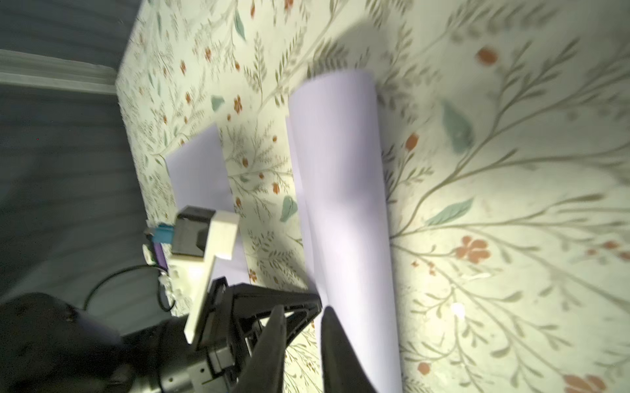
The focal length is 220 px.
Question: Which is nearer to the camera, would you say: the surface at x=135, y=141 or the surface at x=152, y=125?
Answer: surface at x=152, y=125

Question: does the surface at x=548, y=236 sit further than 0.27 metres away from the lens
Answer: No

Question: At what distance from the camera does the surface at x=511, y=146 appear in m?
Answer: 0.113

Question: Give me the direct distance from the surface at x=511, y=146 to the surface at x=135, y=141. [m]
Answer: 0.688

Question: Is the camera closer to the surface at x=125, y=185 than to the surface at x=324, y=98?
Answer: No

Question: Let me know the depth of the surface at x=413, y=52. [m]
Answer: 0.133

